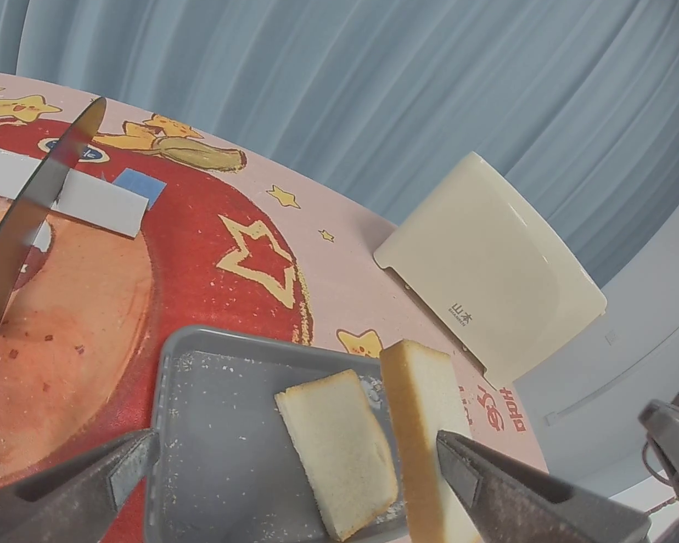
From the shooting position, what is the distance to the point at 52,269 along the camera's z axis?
0.10 m

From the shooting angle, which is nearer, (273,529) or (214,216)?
(273,529)

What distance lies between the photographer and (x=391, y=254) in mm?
328

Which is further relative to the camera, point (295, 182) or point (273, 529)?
point (295, 182)

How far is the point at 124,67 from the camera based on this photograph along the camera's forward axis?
1.892 feet

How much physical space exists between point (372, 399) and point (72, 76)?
3.433 ft

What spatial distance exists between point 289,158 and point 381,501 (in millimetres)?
922

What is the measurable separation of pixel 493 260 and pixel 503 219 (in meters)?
0.04

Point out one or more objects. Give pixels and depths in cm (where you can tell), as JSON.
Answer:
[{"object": "small blue tag", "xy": [138, 185]}, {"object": "white strip", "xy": [85, 199], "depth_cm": 12.9}]

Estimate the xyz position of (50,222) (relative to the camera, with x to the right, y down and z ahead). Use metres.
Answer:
(-0.170, -0.035, 0.118)

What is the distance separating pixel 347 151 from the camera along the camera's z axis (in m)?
0.90

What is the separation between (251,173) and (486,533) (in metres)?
0.36

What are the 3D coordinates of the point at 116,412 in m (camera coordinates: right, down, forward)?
(-0.089, 0.057, 0.086)

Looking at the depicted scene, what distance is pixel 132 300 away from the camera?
0.12 meters

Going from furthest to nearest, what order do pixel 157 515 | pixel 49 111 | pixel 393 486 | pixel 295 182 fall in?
1. pixel 295 182
2. pixel 49 111
3. pixel 393 486
4. pixel 157 515

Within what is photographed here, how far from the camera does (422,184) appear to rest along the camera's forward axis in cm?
105.0

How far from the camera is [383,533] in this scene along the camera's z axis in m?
0.11

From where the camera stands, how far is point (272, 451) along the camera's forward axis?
0.11 metres
